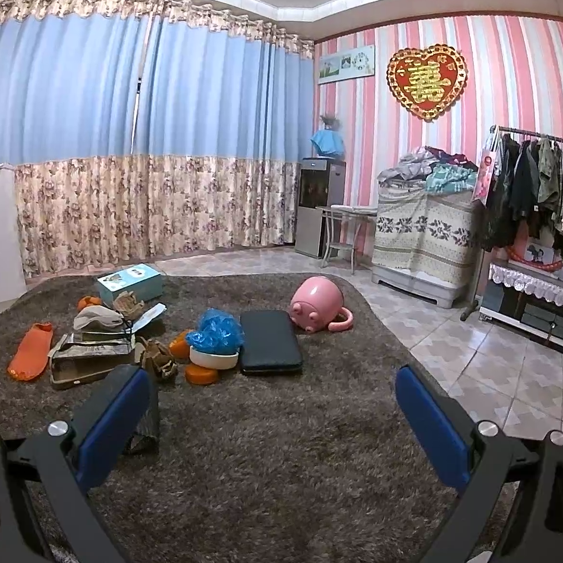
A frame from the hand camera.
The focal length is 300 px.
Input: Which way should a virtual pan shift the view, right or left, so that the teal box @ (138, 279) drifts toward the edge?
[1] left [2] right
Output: 2
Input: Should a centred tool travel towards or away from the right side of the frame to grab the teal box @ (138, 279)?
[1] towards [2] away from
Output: 2
